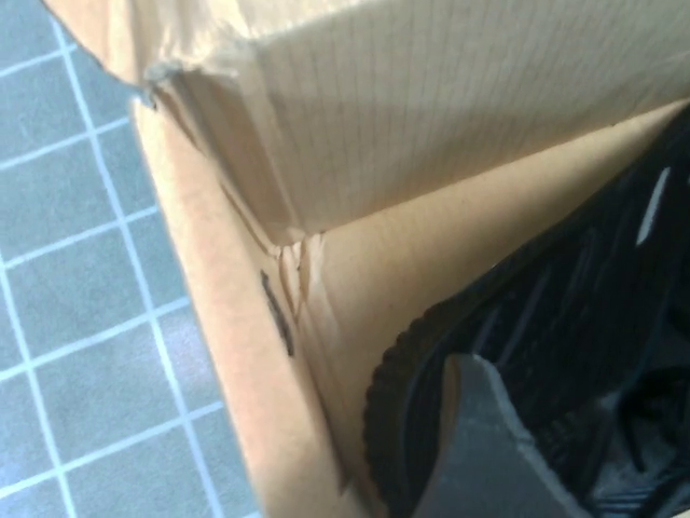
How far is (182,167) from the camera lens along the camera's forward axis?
0.117 meters

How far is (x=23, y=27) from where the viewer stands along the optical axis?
0.284 meters

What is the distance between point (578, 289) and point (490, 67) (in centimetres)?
6.6

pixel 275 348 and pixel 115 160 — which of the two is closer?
pixel 275 348

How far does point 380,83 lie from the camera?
14.5cm

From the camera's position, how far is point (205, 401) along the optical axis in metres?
0.237

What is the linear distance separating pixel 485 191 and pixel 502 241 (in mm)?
20

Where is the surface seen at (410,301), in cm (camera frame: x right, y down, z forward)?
(2.5, 1.0, 23.5)

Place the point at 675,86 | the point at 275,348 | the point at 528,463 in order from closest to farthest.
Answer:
the point at 528,463, the point at 275,348, the point at 675,86

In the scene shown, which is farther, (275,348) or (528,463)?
(275,348)

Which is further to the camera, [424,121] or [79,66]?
[79,66]

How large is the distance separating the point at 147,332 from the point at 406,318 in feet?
0.319

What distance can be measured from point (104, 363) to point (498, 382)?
0.603 feet

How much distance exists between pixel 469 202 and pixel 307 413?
144 mm

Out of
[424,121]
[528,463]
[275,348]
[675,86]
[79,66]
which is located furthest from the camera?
[79,66]

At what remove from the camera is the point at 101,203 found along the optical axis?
26.0cm

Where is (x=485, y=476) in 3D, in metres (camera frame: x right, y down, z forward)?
(0.016, 0.022, 0.072)

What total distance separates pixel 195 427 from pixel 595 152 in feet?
0.583

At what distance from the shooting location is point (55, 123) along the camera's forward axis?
0.889 ft

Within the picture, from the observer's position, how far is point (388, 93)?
151mm

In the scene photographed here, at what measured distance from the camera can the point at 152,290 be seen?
0.820 ft

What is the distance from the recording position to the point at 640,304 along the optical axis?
0.178 m

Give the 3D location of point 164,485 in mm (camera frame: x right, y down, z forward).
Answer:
(-62, 74, 231)
